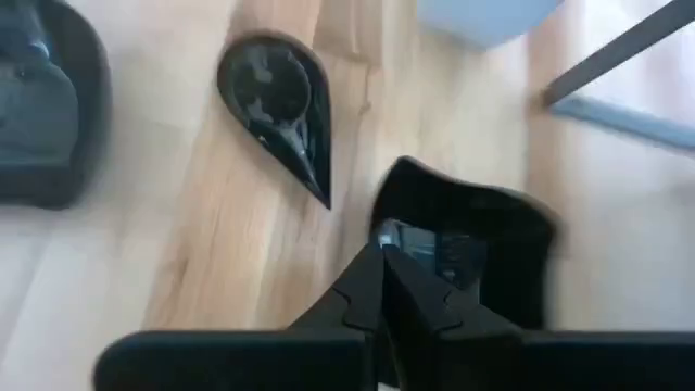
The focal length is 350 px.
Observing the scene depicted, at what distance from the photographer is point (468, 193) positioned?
17.0 cm

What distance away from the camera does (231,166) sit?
0.167 metres

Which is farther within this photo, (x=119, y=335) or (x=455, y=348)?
(x=119, y=335)

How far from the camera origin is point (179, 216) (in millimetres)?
158

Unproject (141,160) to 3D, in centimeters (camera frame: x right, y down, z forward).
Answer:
(-9.4, -1.7, 16.0)

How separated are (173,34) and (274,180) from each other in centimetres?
9.1

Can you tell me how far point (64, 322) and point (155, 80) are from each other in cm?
11.2

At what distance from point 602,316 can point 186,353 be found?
0.753 ft

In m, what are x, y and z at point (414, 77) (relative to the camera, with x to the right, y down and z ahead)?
(0.039, -0.069, 0.202)

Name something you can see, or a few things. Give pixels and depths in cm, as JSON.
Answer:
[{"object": "teardrop plate", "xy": [276, 103], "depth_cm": 16.6}]

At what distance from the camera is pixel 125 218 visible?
0.152 meters

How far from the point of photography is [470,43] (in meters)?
0.218

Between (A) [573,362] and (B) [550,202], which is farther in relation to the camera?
(B) [550,202]

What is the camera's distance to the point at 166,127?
0.165 m

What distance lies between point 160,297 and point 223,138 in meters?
0.076

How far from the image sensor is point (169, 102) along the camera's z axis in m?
0.168

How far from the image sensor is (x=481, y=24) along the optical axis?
20.0 cm

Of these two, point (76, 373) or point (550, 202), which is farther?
point (550, 202)
